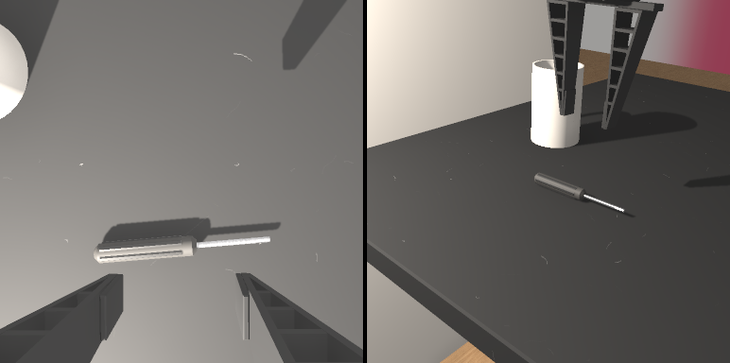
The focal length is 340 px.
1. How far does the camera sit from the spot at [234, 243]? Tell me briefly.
Around 23.0 cm.
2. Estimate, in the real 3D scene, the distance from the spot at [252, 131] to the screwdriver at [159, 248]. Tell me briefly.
Roughly 10.3 cm.
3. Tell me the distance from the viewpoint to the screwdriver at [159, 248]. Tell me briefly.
Looks like 22.9 cm.
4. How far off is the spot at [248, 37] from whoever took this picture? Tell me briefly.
About 23.0 cm from the camera.
